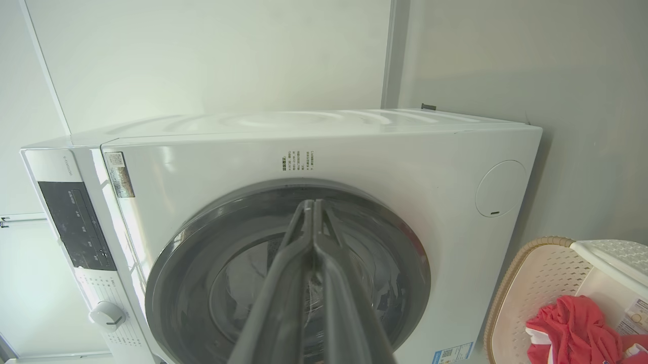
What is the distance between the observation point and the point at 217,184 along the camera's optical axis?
377 millimetres

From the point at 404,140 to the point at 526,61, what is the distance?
13.47 inches

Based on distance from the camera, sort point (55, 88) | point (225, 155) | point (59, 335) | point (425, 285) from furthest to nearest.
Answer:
point (59, 335) > point (55, 88) > point (425, 285) > point (225, 155)

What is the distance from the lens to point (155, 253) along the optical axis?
405 millimetres

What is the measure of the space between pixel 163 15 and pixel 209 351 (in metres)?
0.963

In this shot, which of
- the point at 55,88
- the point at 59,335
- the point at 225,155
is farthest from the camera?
the point at 59,335

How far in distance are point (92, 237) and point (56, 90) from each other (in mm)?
752

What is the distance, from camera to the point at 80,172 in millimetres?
355

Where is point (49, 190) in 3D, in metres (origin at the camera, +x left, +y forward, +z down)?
(0.432, 0.372, -0.015)

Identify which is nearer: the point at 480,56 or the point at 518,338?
the point at 518,338

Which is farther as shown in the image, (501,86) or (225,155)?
(501,86)

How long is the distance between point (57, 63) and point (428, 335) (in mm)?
1360

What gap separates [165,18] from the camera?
0.759 metres

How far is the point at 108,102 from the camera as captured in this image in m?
0.824

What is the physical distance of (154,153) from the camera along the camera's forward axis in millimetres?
347

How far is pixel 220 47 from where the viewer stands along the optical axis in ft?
2.694

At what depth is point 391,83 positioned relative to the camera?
39.58 inches

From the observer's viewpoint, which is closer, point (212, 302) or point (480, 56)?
point (212, 302)

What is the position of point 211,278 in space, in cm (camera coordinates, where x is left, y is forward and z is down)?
(19.8, 43.4, 13.8)

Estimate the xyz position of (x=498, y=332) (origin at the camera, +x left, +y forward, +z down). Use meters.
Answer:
(-0.315, 0.434, 0.240)

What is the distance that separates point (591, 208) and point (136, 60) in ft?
4.014

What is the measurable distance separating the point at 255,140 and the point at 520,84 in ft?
1.805

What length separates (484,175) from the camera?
451 mm
